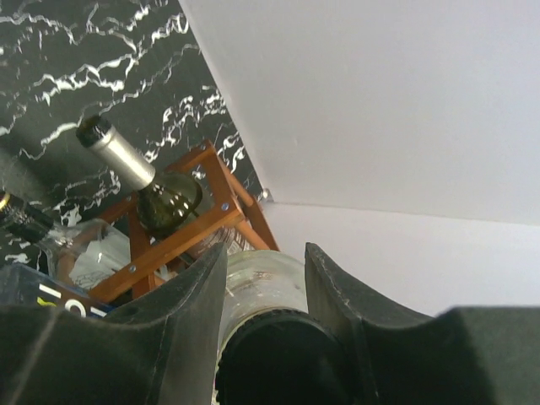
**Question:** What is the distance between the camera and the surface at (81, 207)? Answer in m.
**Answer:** 0.417m

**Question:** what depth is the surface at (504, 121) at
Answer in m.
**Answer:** 0.460m

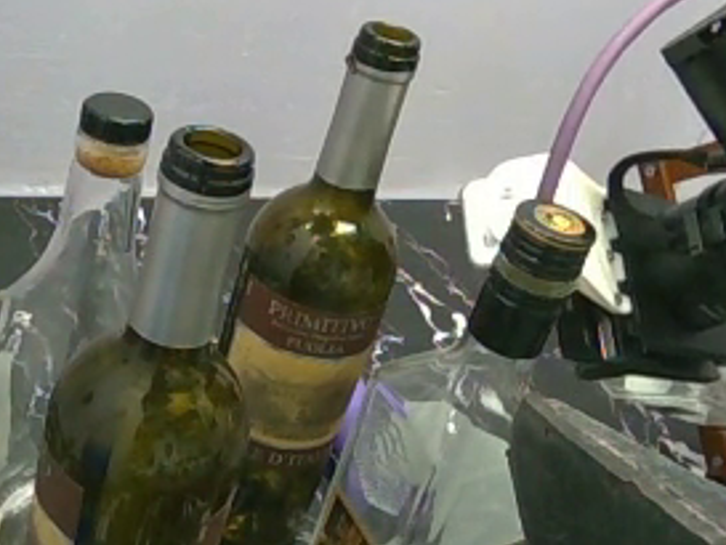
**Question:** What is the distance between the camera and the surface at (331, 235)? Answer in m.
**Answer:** 0.475m

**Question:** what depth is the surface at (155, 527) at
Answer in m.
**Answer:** 0.355m

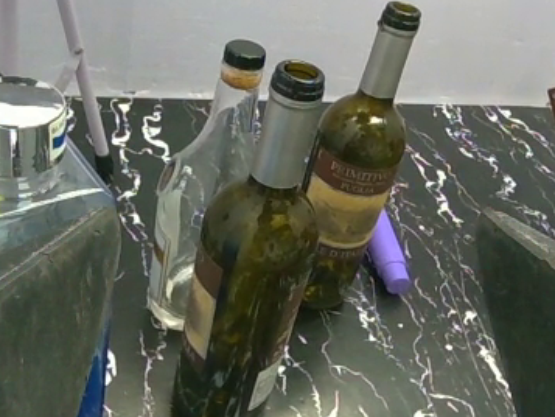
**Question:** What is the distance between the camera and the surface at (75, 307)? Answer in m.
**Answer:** 0.126m

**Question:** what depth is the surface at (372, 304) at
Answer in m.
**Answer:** 0.609m

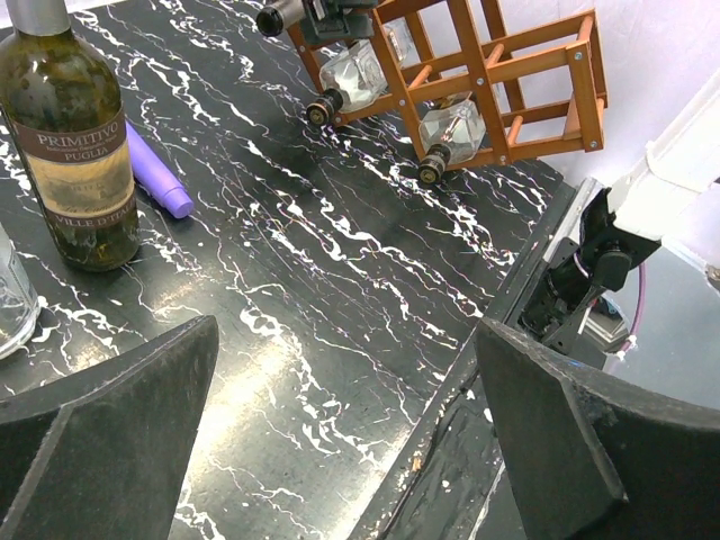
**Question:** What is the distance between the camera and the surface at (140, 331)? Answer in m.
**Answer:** 0.399m

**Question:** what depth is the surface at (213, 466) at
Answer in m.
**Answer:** 0.356m

